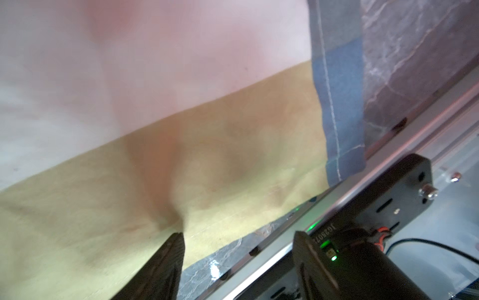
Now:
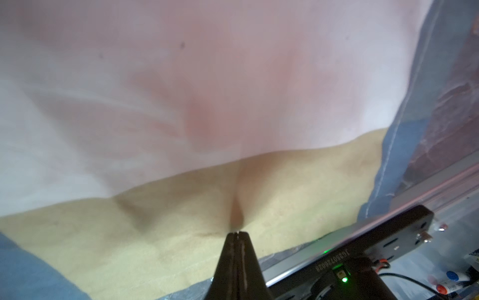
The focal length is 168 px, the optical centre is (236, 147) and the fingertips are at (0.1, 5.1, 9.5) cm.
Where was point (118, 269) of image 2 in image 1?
[46, 281]
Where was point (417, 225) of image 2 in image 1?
[413, 178]
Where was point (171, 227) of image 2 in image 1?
[87, 226]
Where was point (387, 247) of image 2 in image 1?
[383, 212]
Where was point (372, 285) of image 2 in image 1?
[367, 260]
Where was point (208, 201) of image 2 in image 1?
[117, 188]
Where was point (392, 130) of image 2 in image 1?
[318, 63]
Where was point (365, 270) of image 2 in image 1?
[355, 244]
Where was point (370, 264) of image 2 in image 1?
[363, 235]
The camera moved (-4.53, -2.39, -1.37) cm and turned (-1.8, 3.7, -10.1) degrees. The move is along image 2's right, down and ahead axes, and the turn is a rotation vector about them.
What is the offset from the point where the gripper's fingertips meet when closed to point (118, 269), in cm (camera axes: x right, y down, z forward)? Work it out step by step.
In image 1: (46, 281)
Lens distortion: small
With the camera's turn undone = (46, 281) rotated by (1.8, -3.7, 10.1) degrees = (2, 245)
Parallax in x = 2 - 118 = -116 px
Pixels from centre = 2 - 236 = -234 px
Depth = (focal length × move right - pixels from centre × move ahead) / parallax = (168 × (-4.53) - (-234) × (-1.37)) / (-116) = (-761.04 - 320.58) / (-116) = -1081.62 / (-116) = 9.3 cm
Right of the camera ≈ -6.6 cm
Down from the camera ≈ 6.3 cm
From the fingertips = (right, down, depth) - fingertips = (-6.6, 6.3, 9.3) - (0.1, 5.1, 9.5) = (-6.7, 1.2, -0.2) cm
Between the fingers? no
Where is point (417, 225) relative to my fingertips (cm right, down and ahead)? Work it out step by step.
In image 1: (413, 178)
Lens distortion: small
With the camera's turn undone = (413, 178) rotated by (1.8, -3.7, 10.1) degrees = (383, 198)
Parallax in x = 383 - 417 = -34 px
Pixels from centre = 383 - 236 = 147 px
Depth = (focal length × move right - pixels from centre × move ahead) / parallax = (168 × (-4.53) - 147 × (-1.37)) / (-34) = (-761.04 - (-201.39)) / (-34) = -559.65 / (-34) = 16.5 cm
Right of the camera ≈ 17.9 cm
Down from the camera ≈ 7.1 cm
From the fingertips = (right, down, depth) - fingertips = (17.9, 7.1, 16.5) - (0.1, 5.1, 9.5) = (17.8, 2.0, 7.0) cm
Between the fingers? no
